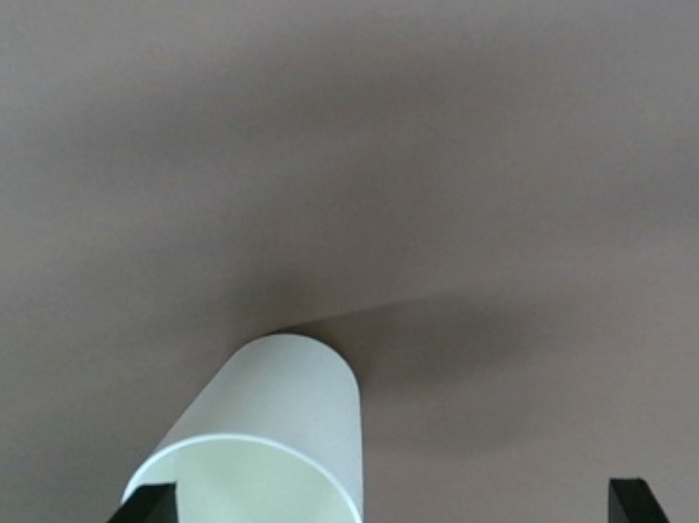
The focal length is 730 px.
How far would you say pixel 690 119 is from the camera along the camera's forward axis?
246 mm

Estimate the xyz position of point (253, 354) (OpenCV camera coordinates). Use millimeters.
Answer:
(-35, 35, 284)

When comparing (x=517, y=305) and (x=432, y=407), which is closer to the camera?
(x=517, y=305)

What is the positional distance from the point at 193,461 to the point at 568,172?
0.169 meters

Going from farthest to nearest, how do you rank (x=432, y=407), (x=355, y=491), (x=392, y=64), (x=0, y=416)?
(x=0, y=416) → (x=432, y=407) → (x=392, y=64) → (x=355, y=491)

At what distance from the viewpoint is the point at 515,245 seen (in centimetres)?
27.2

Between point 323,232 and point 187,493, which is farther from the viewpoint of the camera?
point 323,232

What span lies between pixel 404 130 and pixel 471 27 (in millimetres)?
43

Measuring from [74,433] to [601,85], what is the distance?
25.8cm

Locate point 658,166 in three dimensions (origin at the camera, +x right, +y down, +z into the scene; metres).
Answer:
(0.113, -0.035, 0.254)

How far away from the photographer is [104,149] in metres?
0.276

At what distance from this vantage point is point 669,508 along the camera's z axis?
12.29 inches

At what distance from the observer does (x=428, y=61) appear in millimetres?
250

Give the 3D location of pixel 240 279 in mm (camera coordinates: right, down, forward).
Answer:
(-42, 7, 291)

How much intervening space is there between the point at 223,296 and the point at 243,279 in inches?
0.45

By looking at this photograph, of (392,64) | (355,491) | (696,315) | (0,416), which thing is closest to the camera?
(355,491)

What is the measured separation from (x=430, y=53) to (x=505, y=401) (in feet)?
0.475

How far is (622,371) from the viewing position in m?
0.288

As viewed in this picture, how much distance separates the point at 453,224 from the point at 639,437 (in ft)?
0.410

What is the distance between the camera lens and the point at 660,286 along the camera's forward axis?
27.2 centimetres

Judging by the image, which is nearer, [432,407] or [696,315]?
[696,315]

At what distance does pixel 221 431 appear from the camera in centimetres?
22.2

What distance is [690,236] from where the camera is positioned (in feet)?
0.863
